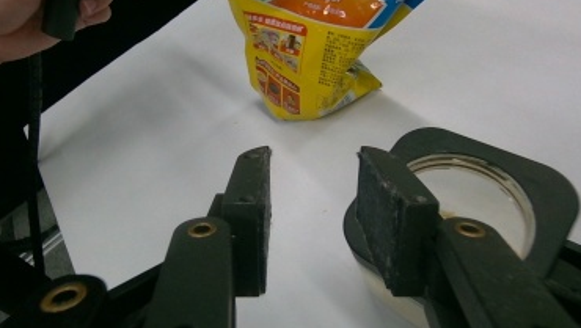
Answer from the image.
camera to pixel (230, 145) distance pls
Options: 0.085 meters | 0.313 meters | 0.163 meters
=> 0.313 meters
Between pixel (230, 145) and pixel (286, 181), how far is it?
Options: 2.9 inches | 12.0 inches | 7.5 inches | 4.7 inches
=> 2.9 inches
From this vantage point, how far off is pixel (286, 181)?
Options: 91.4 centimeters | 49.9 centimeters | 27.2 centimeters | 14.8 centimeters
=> 27.2 centimeters
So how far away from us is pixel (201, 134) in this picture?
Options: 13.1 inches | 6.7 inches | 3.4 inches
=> 13.1 inches
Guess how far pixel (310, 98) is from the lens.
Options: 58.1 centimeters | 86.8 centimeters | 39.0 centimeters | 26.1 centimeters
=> 26.1 centimeters
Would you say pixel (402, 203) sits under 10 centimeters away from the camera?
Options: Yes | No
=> Yes
